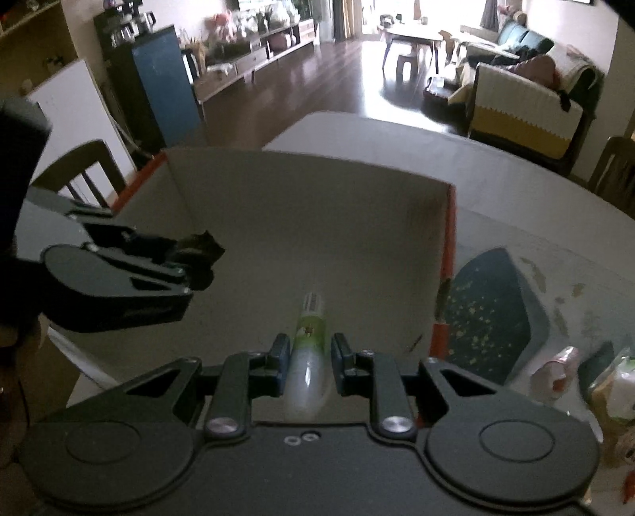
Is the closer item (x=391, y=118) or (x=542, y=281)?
(x=542, y=281)

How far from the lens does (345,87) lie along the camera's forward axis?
2.208 meters

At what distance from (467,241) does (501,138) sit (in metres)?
1.628

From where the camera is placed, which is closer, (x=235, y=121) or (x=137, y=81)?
(x=137, y=81)

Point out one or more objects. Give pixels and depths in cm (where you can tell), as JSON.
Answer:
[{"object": "sofa", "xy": [527, 103], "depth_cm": 109.7}, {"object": "grey table", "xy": [496, 171], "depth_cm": 35.5}, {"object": "dark blue speckled pouch", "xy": [491, 309], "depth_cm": 24.4}, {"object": "packet", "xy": [201, 247]}]

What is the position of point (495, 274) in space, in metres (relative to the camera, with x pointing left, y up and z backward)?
(-0.189, 0.001, -0.264)

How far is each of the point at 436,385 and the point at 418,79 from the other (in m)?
3.116

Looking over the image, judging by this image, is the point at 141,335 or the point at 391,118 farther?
the point at 391,118

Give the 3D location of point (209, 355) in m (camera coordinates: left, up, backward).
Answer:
(0.088, -0.069, -0.238)

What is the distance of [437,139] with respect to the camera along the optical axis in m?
0.400

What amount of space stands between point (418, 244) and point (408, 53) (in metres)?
3.268

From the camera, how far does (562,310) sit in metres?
0.232

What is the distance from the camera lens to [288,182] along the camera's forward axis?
24.0 cm

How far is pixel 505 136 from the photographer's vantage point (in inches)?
52.67

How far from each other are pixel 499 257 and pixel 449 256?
170 mm

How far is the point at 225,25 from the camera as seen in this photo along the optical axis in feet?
6.344

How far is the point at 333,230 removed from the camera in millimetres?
268

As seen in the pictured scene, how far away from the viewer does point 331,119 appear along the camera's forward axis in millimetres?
450
